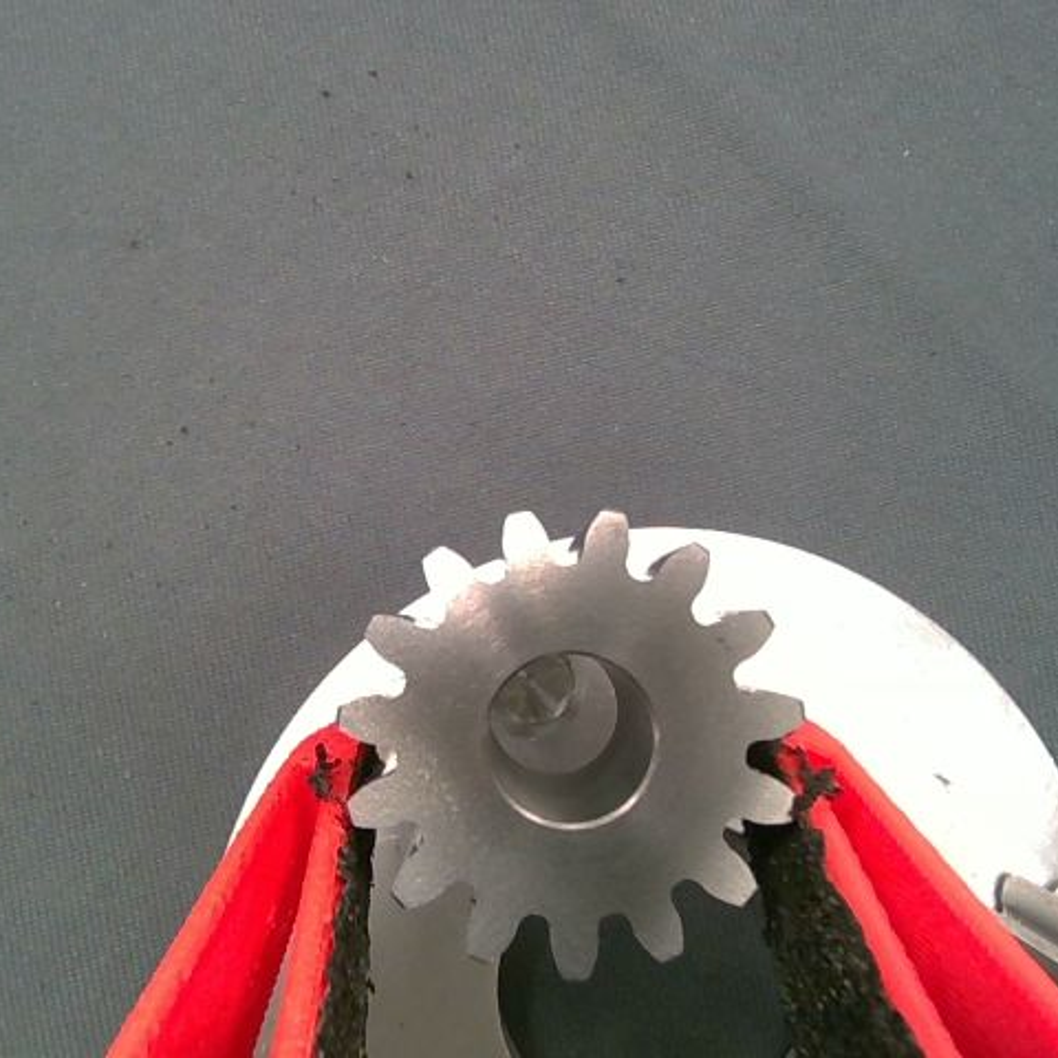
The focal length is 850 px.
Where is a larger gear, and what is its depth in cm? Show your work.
Pixel: (569, 728)
Edge pixels: (404, 689), (788, 813)
Apparent size = √((788 − 404)² + (813 − 689)²) = 404 px
True size ≈ 3.6 cm
Distance = focal length × true size ÷ apparent size = 850 × 3.6 ÷ 404 = 7.6 cm
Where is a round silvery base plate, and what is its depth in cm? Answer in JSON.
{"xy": [878, 673], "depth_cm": 13.2}
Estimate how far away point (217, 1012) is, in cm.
6.2
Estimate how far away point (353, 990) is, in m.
0.068
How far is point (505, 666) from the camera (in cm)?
7.5
